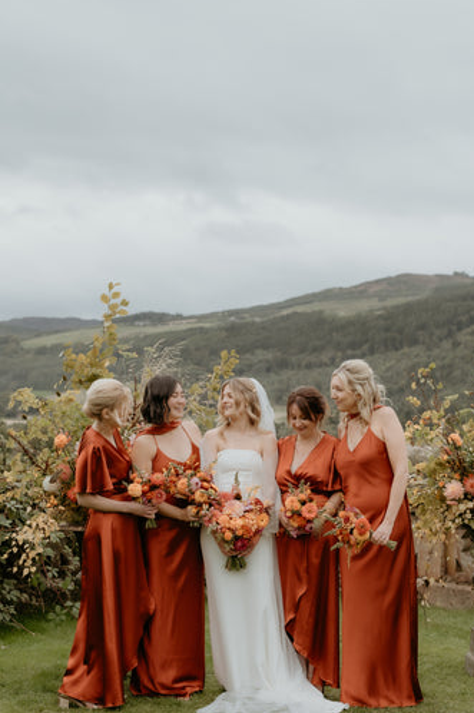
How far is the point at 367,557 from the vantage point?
20.3 ft

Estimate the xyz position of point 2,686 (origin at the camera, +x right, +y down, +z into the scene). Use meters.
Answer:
(-1.81, 2.55, 6.69)

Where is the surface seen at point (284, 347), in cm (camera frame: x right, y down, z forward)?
(243, -47, 4430)

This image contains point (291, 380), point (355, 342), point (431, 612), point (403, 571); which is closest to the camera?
point (403, 571)

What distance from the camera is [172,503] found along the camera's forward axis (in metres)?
6.33

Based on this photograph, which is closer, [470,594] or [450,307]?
[470,594]

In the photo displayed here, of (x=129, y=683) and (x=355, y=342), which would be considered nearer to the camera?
(x=129, y=683)

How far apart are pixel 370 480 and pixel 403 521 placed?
38 centimetres

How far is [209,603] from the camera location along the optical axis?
21.5 feet

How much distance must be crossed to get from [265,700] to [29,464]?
266 centimetres

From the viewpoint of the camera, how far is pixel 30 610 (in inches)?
350

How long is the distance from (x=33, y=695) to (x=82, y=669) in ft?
1.93

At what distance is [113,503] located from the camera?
6.07 metres

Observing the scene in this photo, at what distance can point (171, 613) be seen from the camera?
20.8 feet

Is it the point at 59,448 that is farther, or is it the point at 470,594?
the point at 470,594

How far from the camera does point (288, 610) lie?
6.40 m

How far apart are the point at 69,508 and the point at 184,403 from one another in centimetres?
119

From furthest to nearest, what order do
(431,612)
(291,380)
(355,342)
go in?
1. (355,342)
2. (291,380)
3. (431,612)

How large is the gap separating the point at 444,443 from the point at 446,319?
128 ft

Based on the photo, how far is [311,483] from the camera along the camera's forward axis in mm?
6408

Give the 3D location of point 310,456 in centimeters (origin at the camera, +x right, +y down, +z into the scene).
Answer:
(55, 75, 647)

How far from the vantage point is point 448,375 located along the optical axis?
1298 inches

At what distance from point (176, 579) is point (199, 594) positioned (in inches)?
9.3
